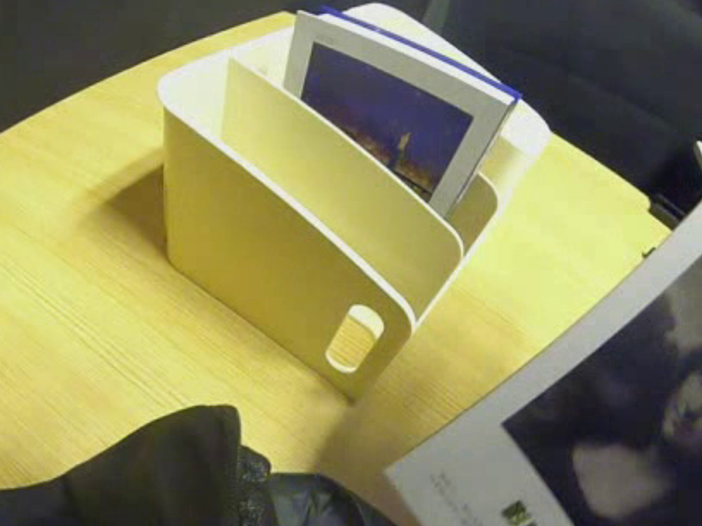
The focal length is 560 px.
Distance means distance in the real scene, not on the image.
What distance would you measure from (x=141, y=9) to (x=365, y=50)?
356 millimetres

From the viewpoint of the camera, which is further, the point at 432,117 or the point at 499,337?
the point at 499,337

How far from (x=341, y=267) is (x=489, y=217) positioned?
0.624 feet

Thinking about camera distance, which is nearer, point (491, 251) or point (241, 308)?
point (241, 308)

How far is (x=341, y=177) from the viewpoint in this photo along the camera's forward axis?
0.403 metres

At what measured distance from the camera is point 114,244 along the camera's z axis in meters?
0.460

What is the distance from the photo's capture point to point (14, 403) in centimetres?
33.2

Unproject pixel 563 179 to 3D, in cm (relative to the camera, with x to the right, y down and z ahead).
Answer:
(32.0, -15.1, 77.3)

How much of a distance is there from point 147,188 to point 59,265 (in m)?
0.134

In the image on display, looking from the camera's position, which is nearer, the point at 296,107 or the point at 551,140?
the point at 296,107

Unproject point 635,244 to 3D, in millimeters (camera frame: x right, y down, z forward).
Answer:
(420, -54, 732)

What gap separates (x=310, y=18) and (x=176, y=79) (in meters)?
0.117

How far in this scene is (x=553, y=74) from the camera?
1105mm

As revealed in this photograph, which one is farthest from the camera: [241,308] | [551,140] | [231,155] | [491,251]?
[551,140]

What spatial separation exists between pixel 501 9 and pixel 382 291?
0.920m

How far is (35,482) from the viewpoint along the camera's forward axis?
0.295m

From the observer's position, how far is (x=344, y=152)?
1.277 feet

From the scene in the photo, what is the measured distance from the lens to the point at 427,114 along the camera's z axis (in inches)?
15.27

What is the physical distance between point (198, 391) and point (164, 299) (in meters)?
0.098

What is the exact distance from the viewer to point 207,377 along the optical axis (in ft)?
1.304

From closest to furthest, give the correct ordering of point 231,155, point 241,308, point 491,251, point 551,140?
point 231,155
point 241,308
point 491,251
point 551,140

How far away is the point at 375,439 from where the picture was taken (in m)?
0.406

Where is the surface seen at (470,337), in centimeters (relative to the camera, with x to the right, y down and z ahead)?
(11.4, 7.4, 50.9)
